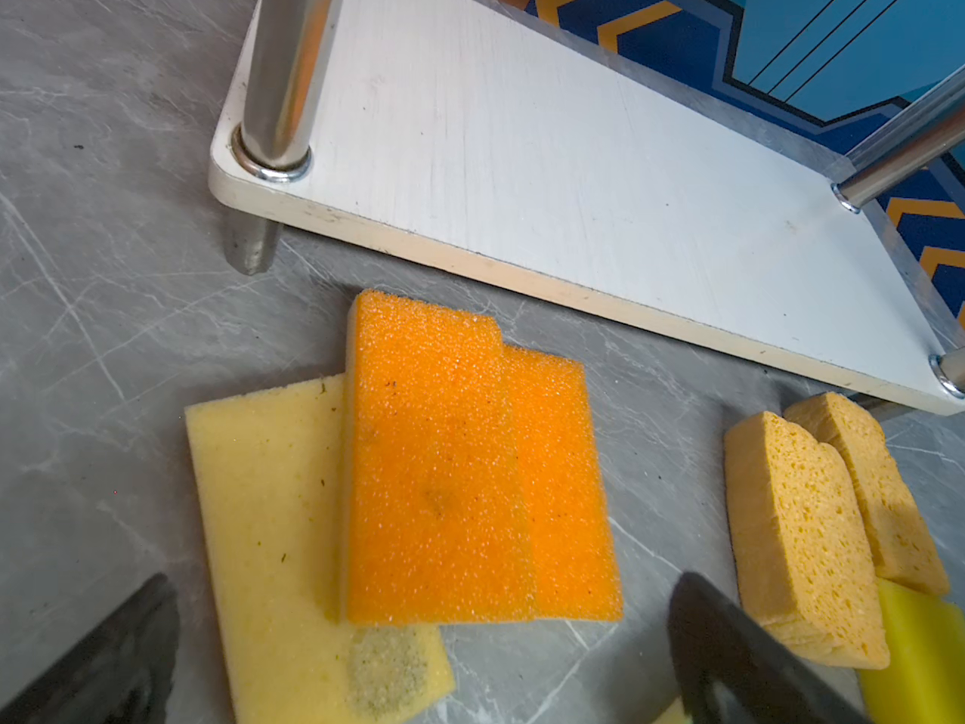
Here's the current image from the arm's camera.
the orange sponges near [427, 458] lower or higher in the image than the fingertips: higher
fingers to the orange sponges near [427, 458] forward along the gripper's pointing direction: 9 centimeters
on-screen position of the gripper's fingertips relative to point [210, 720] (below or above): above
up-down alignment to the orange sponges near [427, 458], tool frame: 4 centimeters down
